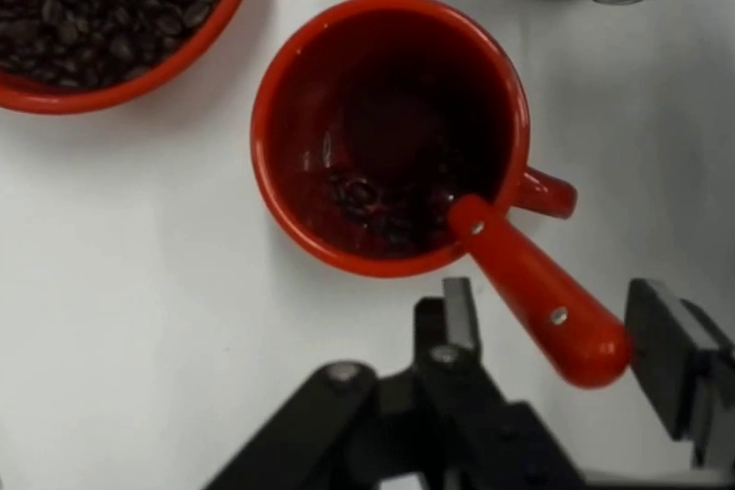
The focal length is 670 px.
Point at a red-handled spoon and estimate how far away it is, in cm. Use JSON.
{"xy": [578, 333], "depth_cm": 14.5}
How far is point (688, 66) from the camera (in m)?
0.287
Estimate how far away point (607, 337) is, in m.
0.143
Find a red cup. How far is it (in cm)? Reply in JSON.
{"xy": [383, 31], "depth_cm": 23.6}
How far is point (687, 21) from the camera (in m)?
0.286
